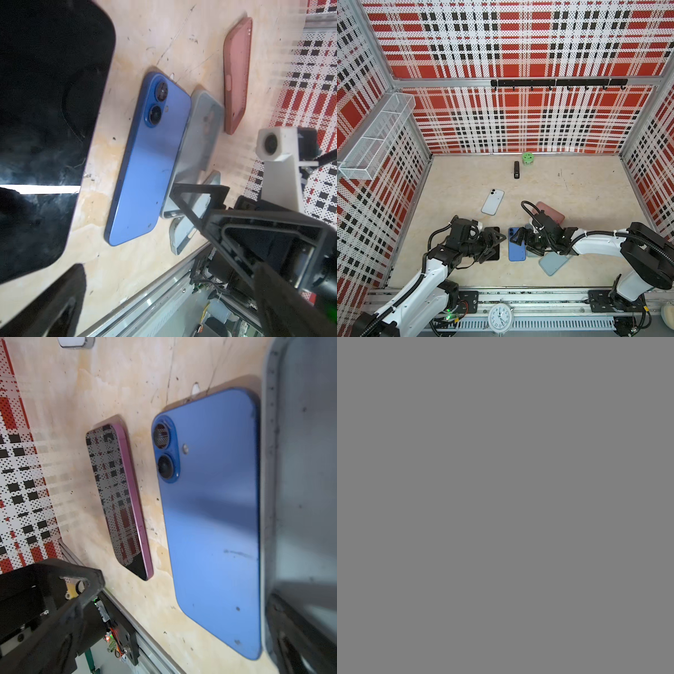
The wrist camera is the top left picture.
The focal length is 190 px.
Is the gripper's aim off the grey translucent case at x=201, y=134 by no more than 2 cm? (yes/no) no
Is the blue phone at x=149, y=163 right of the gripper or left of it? left
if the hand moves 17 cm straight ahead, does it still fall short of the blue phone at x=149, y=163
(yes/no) no
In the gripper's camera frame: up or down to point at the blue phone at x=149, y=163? up
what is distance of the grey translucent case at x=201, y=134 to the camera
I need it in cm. 25.3
